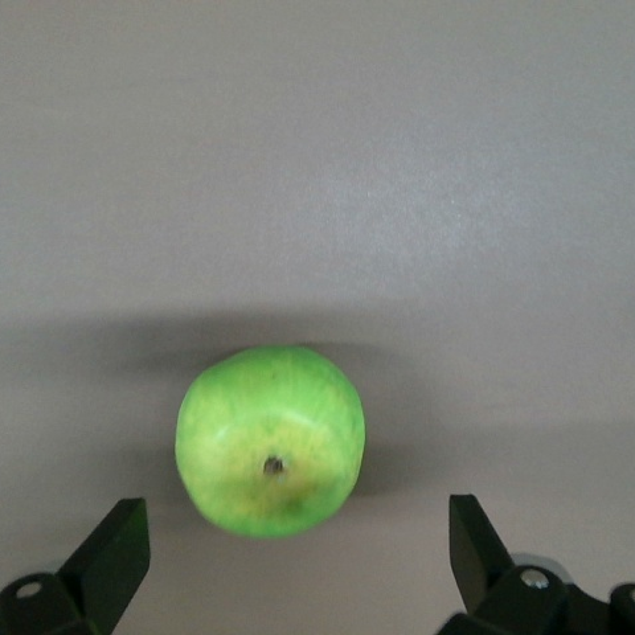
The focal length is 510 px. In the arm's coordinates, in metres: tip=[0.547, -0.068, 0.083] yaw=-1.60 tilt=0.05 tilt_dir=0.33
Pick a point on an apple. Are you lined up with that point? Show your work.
Apple: at (273, 441)
Where the gripper would land: (303, 475)
Gap right in the picture ≈ -0.010 m
Gap up in the picture ≈ 0.013 m
Picture right, in the arm's axes = (cos(yaw), sin(yaw)) = (cos(-1.60), sin(-1.60)) = (-0.029, -1.000)
Picture up, in the arm's axes = (-sin(yaw), cos(yaw)) = (1.000, -0.029)
Move = gap right × picture right + gap up × picture up = -0.010 × (-0.029, -1.000) + 0.013 × (1.000, -0.029) = (0.013, 0.010) m
New position = tip + move = (0.547, -0.068) + (0.013, 0.010) = (0.560, -0.058) m
Distance to move = √(0.013² + 0.010²) = 0.016 m
Lined up (within 0.02 m)? 0.016 < 0.02, so yes
